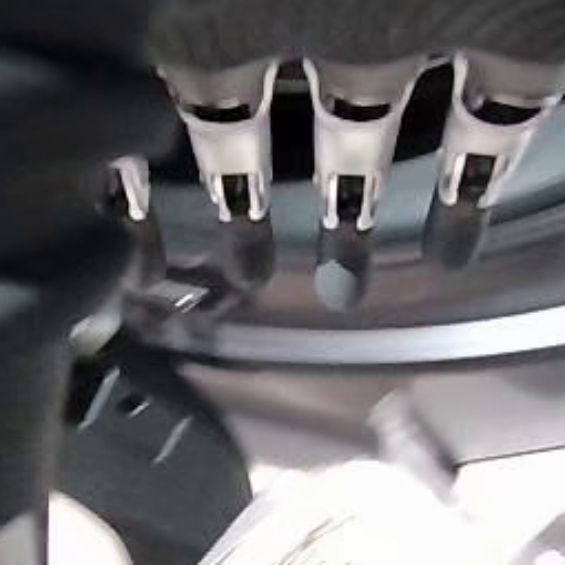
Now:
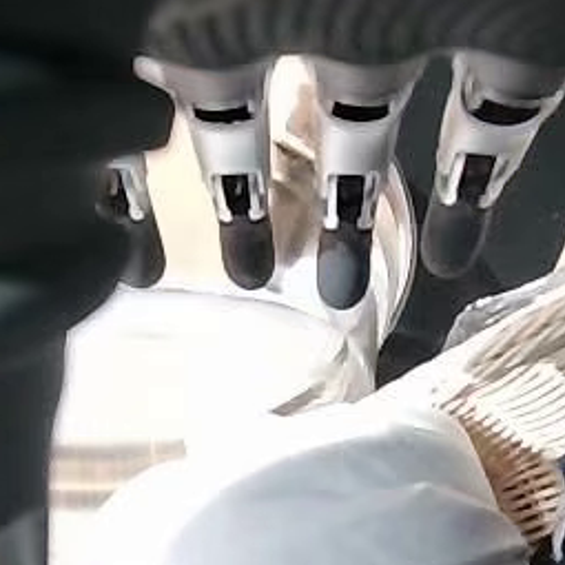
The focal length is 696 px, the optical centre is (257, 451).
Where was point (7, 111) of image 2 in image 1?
on the gripper
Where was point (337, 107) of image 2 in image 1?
on the gripper
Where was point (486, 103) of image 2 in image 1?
on the gripper
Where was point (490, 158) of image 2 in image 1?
on the gripper
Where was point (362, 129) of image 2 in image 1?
on the gripper
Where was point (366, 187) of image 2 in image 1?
on the gripper
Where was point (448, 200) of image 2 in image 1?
on the gripper
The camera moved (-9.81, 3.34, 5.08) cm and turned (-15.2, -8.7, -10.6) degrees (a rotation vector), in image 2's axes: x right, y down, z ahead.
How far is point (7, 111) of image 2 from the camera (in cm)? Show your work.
Same point in image 1: it moves with the camera, so can't triangulate
Depth ~ 4.8 cm
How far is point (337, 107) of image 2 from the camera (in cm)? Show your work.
Same point in image 1: it moves with the camera, so can't triangulate
Depth ~ 13.2 cm
